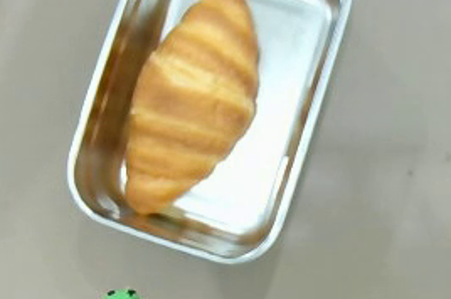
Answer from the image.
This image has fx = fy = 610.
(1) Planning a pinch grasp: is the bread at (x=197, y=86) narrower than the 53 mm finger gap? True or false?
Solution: false
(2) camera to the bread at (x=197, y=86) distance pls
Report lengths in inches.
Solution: 13.2 in
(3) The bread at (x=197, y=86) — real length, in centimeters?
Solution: 11.7 cm
